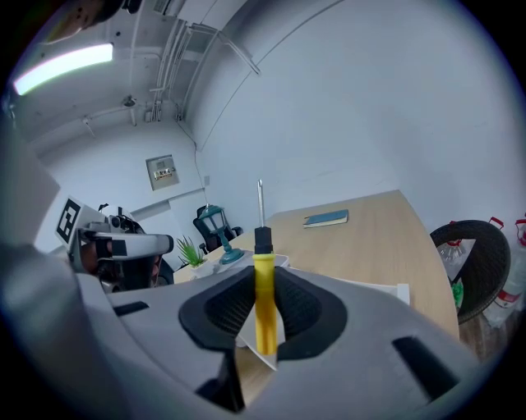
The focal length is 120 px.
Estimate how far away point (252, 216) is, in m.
1.562
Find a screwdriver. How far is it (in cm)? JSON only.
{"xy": [264, 256], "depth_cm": 10.5}
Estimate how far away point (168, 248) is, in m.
0.128
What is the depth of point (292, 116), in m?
0.796
